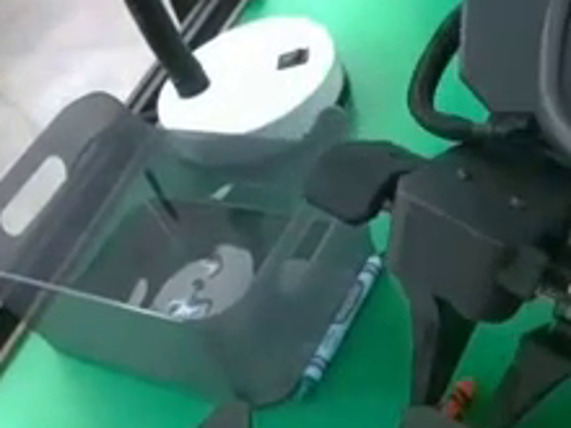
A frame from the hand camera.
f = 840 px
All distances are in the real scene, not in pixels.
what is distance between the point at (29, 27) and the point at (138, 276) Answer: roughly 266.6 cm
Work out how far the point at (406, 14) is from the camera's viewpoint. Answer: Somewhere near 60.5 cm.
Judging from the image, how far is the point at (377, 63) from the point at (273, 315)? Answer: Roughly 25.6 cm in a straight line.
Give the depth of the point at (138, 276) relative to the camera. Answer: Looks like 50.4 cm.
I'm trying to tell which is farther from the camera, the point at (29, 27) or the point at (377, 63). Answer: Probably the point at (29, 27).
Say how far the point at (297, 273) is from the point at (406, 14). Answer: Roughly 28.7 cm in a straight line.
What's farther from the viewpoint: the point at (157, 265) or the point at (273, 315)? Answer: The farther one is the point at (157, 265).
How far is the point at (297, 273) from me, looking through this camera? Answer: 38.4 cm, roughly.
